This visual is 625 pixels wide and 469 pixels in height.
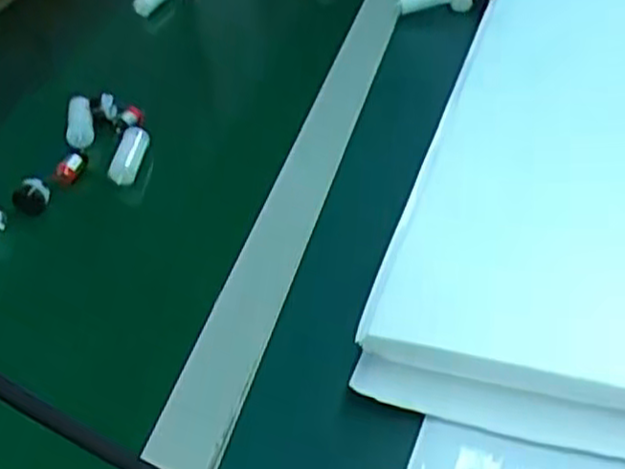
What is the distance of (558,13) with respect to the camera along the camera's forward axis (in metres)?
0.662

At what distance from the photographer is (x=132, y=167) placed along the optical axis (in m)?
0.574

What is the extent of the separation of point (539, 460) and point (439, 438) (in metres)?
0.047

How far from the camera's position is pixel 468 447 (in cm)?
37.2

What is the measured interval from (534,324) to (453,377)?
0.692m

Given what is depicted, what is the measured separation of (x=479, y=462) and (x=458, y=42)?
20.17 inches

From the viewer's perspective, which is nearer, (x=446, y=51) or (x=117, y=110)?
(x=117, y=110)

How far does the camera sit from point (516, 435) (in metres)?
0.371

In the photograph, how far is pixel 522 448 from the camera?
0.367 m

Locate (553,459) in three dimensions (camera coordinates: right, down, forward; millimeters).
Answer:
(114, 106, 361)

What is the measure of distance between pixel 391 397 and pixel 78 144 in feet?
1.202

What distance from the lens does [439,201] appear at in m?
0.875

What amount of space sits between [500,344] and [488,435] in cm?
69.5

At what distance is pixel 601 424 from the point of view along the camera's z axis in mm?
366

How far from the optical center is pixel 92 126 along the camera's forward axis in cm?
62.6

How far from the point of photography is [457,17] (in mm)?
755

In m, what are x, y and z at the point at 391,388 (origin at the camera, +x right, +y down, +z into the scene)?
(0.040, 0.077, 0.386)

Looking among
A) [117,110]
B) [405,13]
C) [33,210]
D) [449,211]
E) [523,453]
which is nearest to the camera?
[523,453]

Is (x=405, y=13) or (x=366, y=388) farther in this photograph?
(x=405, y=13)

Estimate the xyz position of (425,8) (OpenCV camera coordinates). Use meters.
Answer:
(0.108, -0.217, 0.733)

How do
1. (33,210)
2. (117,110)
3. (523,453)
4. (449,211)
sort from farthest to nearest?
1. (449,211)
2. (117,110)
3. (33,210)
4. (523,453)

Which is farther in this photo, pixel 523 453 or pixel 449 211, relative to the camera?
pixel 449 211

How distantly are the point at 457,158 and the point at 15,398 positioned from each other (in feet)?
2.224
